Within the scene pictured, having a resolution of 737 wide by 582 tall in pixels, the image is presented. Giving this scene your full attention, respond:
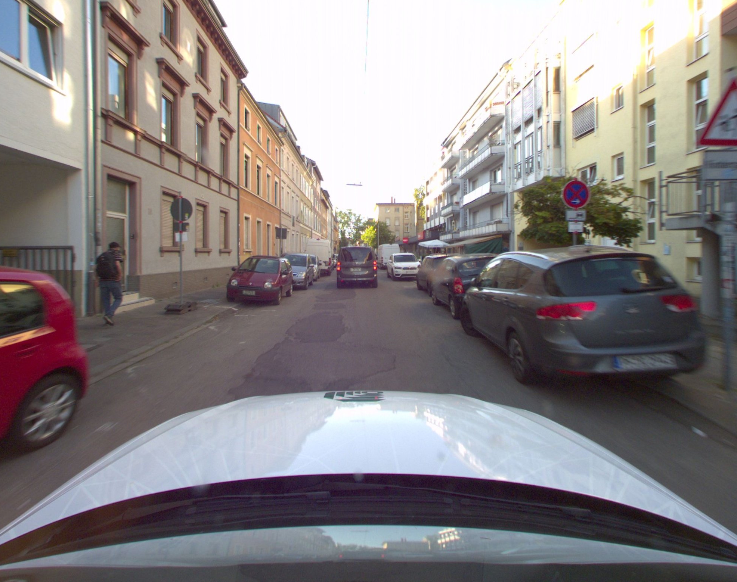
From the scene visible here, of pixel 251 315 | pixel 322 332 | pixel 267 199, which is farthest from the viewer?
pixel 267 199

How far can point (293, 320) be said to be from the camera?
28.2ft

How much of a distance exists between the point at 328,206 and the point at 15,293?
77.2 metres

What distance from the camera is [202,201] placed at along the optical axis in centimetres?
1385

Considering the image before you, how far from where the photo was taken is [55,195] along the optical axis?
300 inches

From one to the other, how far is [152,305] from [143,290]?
49cm

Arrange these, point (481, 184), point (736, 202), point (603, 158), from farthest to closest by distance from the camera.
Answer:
point (481, 184), point (603, 158), point (736, 202)

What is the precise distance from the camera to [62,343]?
3059mm

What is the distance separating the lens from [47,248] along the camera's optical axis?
775 cm

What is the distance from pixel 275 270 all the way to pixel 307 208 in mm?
33184

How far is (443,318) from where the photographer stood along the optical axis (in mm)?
8909

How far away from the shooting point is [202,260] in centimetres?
1401

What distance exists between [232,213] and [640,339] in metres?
17.0

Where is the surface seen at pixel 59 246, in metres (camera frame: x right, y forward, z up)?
(-6.97, 7.74, 0.97)

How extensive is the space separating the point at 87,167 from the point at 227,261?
30.4 ft

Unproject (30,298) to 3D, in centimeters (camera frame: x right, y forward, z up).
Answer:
(-273, 281, -6)

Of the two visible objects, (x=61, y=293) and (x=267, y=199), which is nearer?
(x=61, y=293)

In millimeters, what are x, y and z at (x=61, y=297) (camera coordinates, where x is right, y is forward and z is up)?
(-2693, 3051, -58)

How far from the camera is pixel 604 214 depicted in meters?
9.91

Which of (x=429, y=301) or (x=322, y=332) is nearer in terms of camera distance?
(x=322, y=332)

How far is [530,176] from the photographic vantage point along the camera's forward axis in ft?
67.5

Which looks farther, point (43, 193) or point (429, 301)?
point (429, 301)

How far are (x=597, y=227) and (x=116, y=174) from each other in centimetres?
1438
